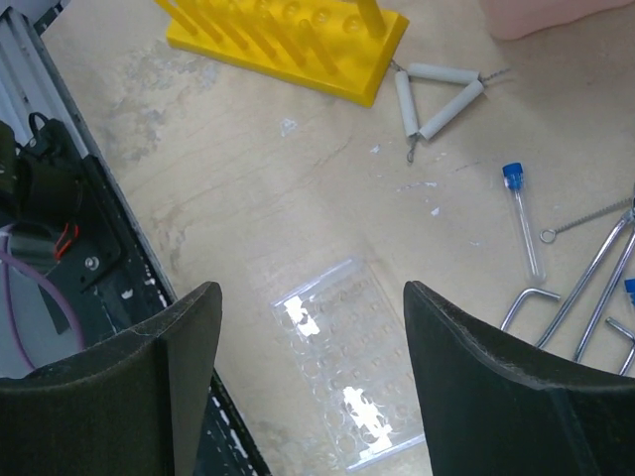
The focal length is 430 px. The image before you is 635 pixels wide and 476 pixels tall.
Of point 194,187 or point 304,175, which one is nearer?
point 304,175

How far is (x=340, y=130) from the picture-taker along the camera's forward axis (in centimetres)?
36.5

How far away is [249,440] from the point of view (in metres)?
0.356

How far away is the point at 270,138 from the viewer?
0.389 metres

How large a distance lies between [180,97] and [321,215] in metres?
0.202

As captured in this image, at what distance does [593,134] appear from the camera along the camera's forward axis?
0.295 meters

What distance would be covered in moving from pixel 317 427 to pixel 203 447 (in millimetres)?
107

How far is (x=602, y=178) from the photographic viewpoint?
0.949 ft

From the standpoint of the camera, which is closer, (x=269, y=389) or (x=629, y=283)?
(x=629, y=283)

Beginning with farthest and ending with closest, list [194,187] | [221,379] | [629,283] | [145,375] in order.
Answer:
[194,187] > [221,379] > [629,283] > [145,375]

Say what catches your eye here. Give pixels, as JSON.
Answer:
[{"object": "clear plastic tray", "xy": [343, 367]}, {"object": "small wire triangle", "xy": [433, 99]}]

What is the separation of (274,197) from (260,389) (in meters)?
0.164

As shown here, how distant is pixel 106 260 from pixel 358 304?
258 mm

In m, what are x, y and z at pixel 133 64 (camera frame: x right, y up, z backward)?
(-0.199, 0.187, -0.465)

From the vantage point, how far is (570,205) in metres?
0.294

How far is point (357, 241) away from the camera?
346mm

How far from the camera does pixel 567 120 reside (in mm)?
302

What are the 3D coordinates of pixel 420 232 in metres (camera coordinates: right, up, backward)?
(0.078, 0.004, -0.329)
